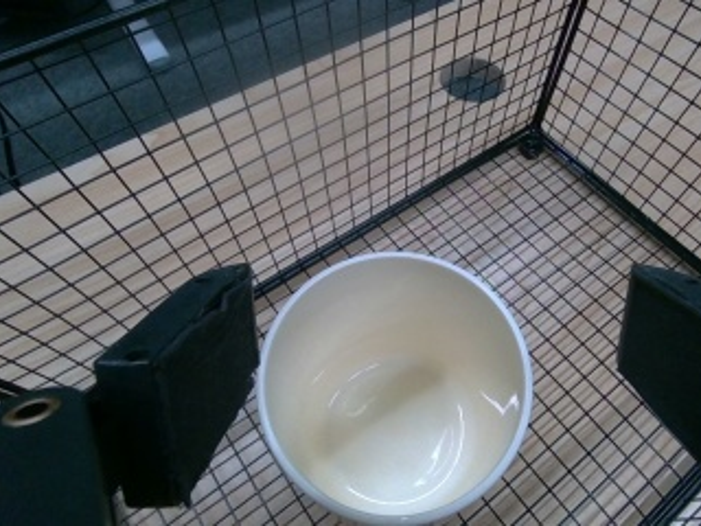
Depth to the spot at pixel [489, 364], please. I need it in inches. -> 6.8 inches
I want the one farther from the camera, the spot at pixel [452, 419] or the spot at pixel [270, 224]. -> the spot at pixel [270, 224]
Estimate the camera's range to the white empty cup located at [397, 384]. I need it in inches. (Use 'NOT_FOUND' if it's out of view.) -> 9.0 inches
